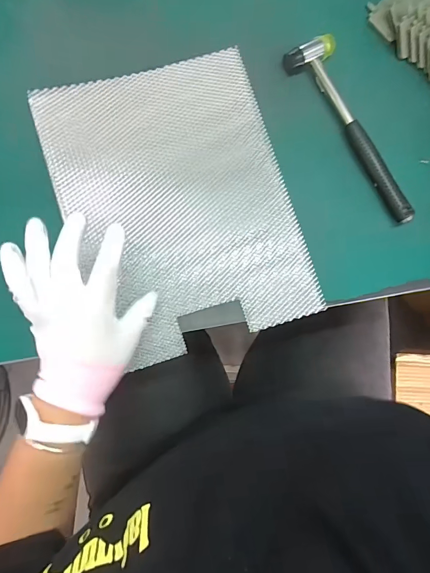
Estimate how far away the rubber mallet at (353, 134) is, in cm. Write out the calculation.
Opposite edges: (313, 38), (400, 224)
Actual span ≈ 24.8 cm
Apparent span = √((400 - 313)² + (224 - 38)²) = 205 px
Focal length ≈ 370 px
Distance from the camera = focal length × actual span / apparent span = 370 × 24.8 / 205 = 44.8 cm
